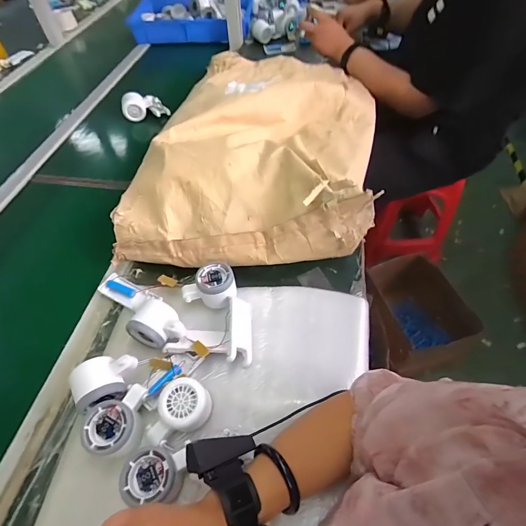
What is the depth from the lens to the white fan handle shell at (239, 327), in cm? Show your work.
Edge pixels: (245, 301), (245, 366)
Actual size parallel to the image plane ~ 9.5 cm
Apparent size = 366 - 301 = 65 px
Focal length ~ 330 px
Depth = focal length * actual size / apparent size = 330 * 9.5 / 65 = 48.2 cm
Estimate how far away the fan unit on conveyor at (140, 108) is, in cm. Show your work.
Edge pixels: (121, 110), (169, 110)
Actual size parallel to the image plane ~ 12.8 cm
Apparent size = 169 - 121 = 48 px
Depth = focal length * actual size / apparent size = 330 * 12.8 / 48 = 88.0 cm
